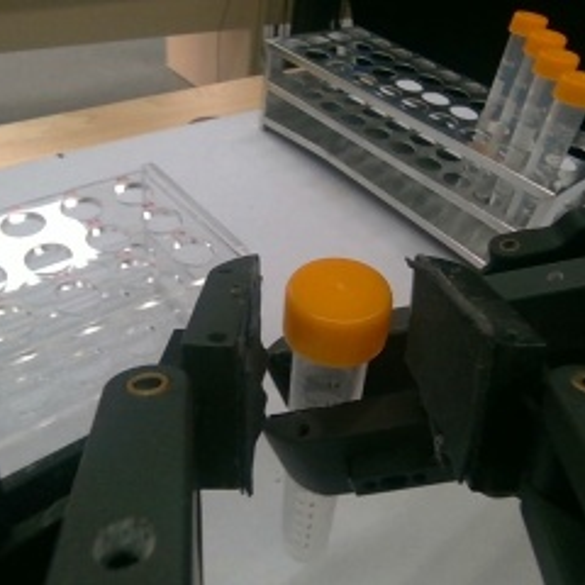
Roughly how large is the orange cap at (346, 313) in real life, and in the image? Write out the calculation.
Real span ≈ 1.8 cm
Edges: (287, 308), (389, 317)
Apparent span = √((389 - 287)² + (317 - 308)²) = 102 px
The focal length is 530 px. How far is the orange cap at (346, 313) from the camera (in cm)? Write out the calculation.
Depth = focal length × real span / apparent span = 530 × 1.8 / 102 = 9.4 cm
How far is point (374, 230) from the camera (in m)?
0.363
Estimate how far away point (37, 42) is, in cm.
139.8
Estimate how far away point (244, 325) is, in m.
0.083
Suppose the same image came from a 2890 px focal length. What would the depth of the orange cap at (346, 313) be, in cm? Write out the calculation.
Depth = focal length × real span / apparent span = 2890 × 1.8 / 102 = 51.0 cm
